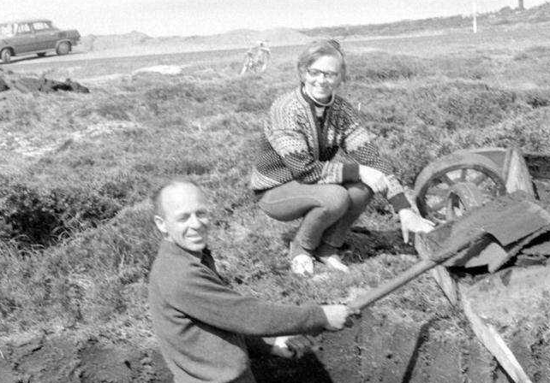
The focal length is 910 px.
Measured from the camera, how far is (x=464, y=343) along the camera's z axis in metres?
5.20

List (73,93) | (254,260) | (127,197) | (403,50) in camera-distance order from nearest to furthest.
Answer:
(254,260) → (127,197) → (73,93) → (403,50)

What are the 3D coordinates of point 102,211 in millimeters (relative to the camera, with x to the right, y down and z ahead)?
(-1570, 185, 8318)

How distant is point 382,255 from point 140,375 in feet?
6.34

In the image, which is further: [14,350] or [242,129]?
[242,129]

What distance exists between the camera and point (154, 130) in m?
11.4

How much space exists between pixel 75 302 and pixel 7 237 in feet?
6.07

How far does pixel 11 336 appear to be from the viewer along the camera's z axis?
5.79 meters

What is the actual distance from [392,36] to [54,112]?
30.6m

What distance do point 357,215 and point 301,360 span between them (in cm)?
106

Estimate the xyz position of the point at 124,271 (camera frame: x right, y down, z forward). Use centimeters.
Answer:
(-107, 57, 650)

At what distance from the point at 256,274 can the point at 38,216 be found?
2.63 m

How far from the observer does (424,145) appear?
8.50 meters

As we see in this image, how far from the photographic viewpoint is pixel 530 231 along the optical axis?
5219 mm

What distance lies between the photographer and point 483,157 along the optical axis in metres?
6.53

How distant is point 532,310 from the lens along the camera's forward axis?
5.13 meters

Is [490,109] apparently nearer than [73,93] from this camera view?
Yes

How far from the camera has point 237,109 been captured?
40.3ft

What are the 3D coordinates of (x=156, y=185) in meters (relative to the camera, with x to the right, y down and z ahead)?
(-0.56, -0.03, 4.35)

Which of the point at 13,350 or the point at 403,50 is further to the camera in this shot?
the point at 403,50

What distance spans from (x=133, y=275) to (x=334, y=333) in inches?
64.5

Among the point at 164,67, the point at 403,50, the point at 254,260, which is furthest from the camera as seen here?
the point at 403,50

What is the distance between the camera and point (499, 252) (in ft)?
17.1
